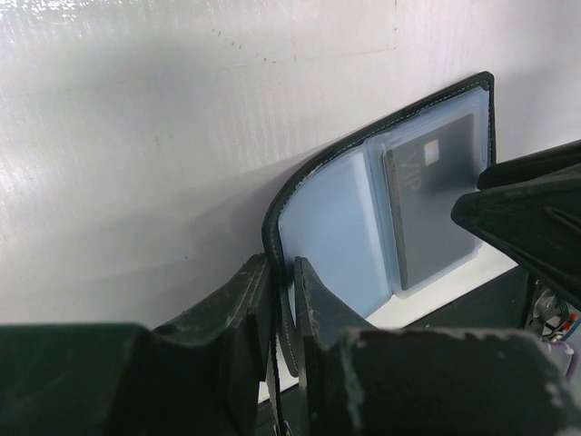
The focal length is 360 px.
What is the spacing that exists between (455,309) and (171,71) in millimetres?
242

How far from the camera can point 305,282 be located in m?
0.11

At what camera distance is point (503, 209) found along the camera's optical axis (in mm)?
143

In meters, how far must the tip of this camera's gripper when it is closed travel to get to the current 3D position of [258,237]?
0.01

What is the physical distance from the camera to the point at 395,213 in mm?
170

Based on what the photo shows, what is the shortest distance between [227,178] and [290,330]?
0.242ft

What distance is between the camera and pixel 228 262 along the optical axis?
151 mm

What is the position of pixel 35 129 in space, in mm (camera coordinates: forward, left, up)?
(103, 76, 27)

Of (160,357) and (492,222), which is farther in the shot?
(492,222)

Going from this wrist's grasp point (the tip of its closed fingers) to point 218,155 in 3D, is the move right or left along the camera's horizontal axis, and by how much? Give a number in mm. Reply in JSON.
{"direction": "left", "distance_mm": 24}

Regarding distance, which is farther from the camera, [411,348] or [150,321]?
[150,321]

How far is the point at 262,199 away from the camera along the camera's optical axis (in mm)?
148

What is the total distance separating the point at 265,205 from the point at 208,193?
2.5cm

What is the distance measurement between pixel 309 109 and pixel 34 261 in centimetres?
11.2

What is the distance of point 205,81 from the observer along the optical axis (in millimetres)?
121

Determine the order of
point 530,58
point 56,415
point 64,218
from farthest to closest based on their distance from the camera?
1. point 530,58
2. point 64,218
3. point 56,415

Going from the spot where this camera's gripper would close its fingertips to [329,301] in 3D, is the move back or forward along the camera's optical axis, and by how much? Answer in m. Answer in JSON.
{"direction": "back", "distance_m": 0.057}

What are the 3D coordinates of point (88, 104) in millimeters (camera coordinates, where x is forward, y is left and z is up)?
(107, 63, 36)

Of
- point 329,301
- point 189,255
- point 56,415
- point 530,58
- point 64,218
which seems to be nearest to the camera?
point 56,415

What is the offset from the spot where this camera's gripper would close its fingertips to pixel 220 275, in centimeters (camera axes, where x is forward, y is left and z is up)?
(0.2, 2.7, -0.7)

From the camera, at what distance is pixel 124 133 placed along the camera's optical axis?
0.12 m

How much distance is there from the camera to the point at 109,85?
108 mm

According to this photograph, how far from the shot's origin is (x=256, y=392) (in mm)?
101

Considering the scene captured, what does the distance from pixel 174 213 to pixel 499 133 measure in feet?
0.61

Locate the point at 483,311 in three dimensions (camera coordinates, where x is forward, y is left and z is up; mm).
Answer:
(280, -150, -71)

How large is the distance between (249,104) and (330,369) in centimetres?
11.2

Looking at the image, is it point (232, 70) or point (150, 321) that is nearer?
point (232, 70)
